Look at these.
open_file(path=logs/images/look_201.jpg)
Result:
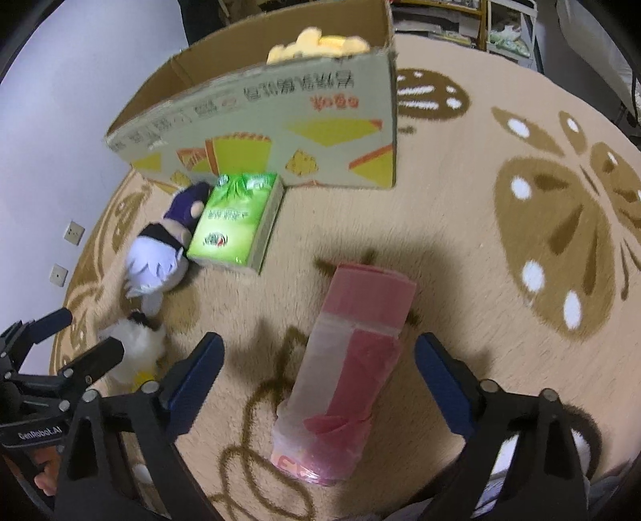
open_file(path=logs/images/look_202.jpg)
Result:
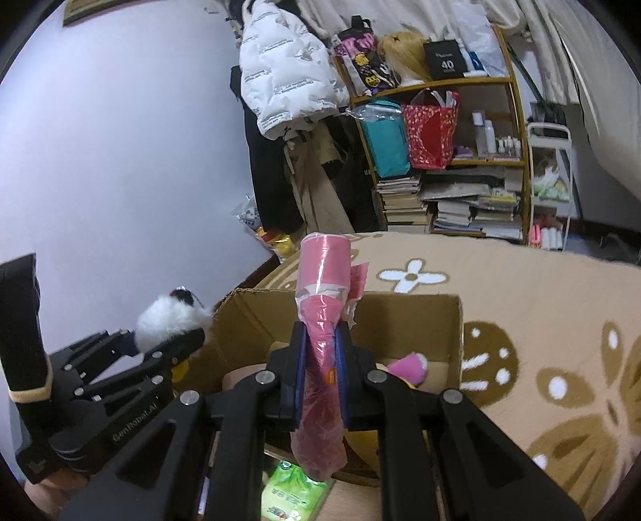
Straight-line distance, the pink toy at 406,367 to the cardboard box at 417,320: 43 millimeters.
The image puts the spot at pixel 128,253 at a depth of 839 millimeters.
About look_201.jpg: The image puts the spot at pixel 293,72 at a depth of 88 millimeters.
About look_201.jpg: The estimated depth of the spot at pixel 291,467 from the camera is 108 millimeters.
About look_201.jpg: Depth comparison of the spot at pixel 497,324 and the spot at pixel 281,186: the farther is the spot at pixel 281,186.
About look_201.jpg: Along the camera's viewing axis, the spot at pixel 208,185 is 202 millimeters out.
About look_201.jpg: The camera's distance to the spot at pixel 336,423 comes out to 110 millimeters.
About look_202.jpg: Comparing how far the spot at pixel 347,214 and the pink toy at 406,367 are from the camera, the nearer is the pink toy at 406,367.
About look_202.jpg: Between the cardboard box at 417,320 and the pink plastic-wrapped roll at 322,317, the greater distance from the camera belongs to the cardboard box.
